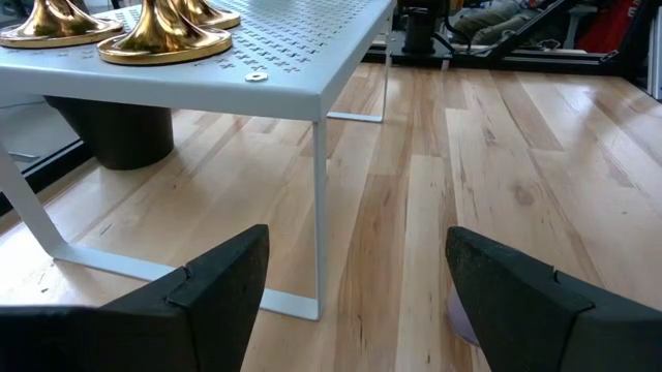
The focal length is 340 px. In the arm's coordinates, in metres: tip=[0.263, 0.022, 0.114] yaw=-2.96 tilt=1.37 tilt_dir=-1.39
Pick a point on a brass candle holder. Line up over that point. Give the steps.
Brass candle holder: pixel (58, 26)
Spot straight below the gripper: below the picture
Offset right in the picture ≈ -0.172 m
Offset up in the picture ≈ 0.132 m
Picture right, in the arm's axes = (cos(yaw), sin(yaw)) = (cos(-2.96), sin(-2.96)) = (-0.984, -0.181)
Picture up, in the arm's axes = (-sin(yaw), cos(yaw)) = (0.181, -0.984)
Move = offset right × picture right + offset up × picture up = -0.172 × (-0.984, -0.181) + 0.132 × (0.181, -0.984) = (0.193, -0.099) m
New position = tip + move = (0.263, 0.022) + (0.193, -0.099) = (0.456, -0.077) m
Distance to move = √(0.193² + (-0.099)²) = 0.217 m
Lined up before moving (within 0.02 m)? 0.217 ≥ 0.02, so no
